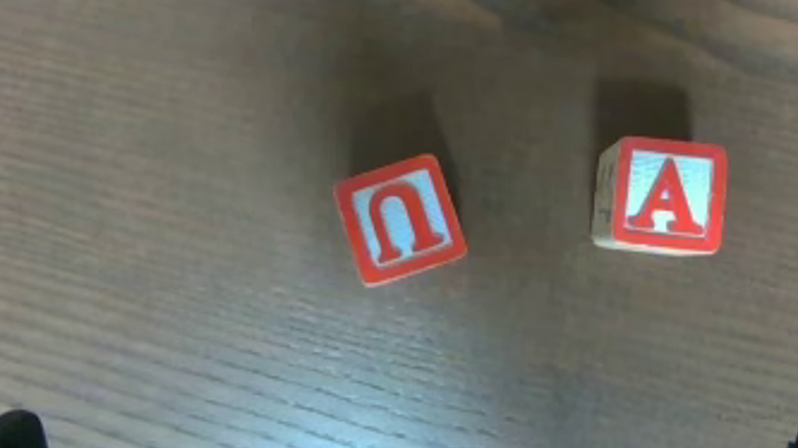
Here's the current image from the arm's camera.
Question: How much jaw opening does the cube at pixel <391, 202> require (mm)? Leave out the unit.
Answer: 30

Question: Estimate the camera's range to the cube at pixel <391, 202>. In mm, please. Leave out the unit.
Answer: 215

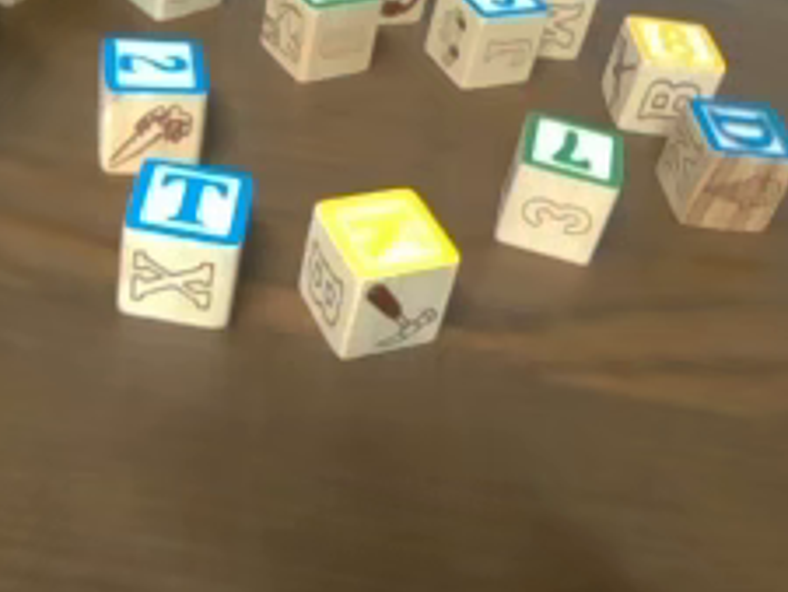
Question: Estimate the camera's range to the cube at pixel <383, 253>. In mm, please. Leave out the unit.
Answer: 284

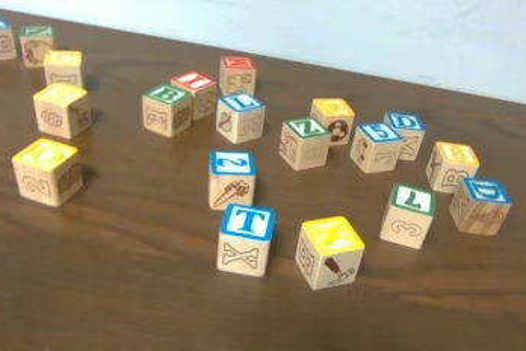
Question: Estimate the camera's range to the cube at pixel <328, 245>. In mm, please. Leave out the unit.
Answer: 284

